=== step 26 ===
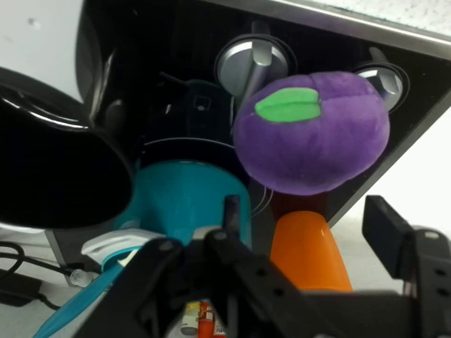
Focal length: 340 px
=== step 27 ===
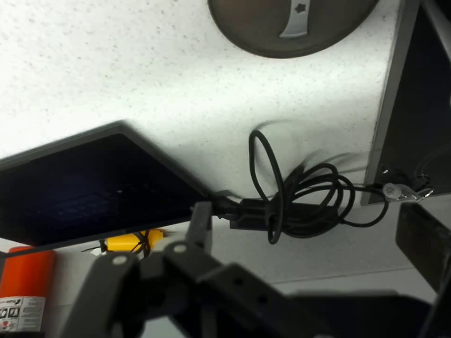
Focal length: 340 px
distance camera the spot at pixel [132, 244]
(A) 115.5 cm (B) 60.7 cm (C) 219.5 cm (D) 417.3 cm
(B)
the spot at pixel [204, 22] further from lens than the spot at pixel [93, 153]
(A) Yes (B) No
(B)
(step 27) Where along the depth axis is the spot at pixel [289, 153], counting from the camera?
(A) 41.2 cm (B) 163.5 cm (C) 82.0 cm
(A)
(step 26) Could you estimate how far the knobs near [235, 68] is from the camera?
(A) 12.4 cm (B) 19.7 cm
(B)
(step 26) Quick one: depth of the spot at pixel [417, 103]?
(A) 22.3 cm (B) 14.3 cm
(A)
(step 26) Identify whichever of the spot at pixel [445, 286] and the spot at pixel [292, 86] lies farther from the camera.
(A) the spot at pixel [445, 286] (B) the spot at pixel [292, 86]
(B)
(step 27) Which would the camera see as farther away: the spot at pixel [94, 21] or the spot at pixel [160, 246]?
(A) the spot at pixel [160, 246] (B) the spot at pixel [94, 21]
(A)
